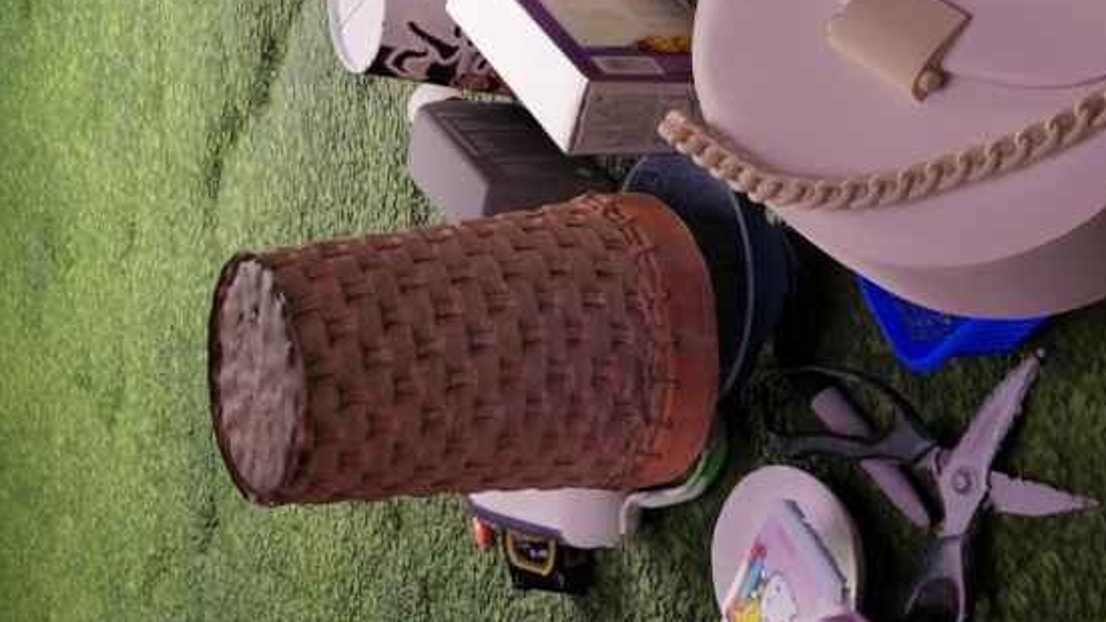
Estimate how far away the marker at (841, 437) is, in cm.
88.7
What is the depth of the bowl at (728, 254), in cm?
93.1
